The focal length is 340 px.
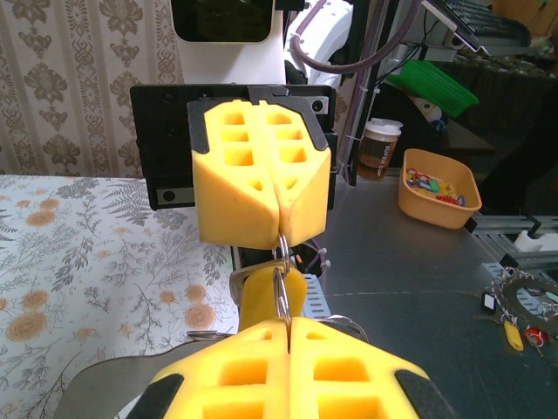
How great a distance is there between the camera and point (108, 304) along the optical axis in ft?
1.466

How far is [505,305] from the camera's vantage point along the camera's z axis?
557 mm

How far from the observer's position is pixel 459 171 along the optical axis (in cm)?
85.5

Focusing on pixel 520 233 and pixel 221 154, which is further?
pixel 520 233

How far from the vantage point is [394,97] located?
4.037 ft

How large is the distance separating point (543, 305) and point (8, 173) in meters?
1.053

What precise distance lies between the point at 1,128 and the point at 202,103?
2.395 ft

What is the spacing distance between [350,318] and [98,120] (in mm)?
601

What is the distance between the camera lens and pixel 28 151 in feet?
2.244

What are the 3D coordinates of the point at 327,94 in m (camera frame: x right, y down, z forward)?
(0.024, -0.062, 0.182)

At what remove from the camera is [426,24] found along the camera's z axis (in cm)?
69.8

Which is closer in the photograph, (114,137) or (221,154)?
(221,154)

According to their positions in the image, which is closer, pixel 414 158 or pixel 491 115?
pixel 414 158

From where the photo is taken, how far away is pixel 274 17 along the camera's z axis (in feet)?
0.490

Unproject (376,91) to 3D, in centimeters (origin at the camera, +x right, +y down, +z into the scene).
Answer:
(20.2, -25.4, 72.4)

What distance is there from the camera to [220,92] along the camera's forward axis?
157 millimetres

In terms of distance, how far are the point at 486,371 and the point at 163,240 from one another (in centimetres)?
51.4
